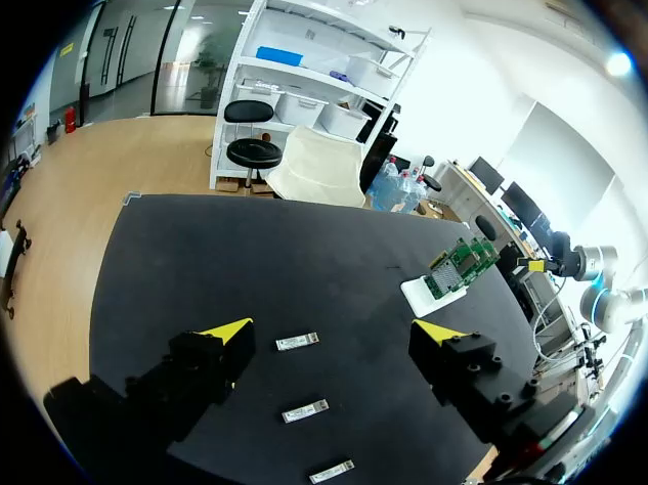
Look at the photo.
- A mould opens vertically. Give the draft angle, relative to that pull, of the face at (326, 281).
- 90 deg
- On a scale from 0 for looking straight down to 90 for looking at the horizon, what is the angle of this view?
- 49 deg
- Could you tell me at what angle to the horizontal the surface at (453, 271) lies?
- 89 deg
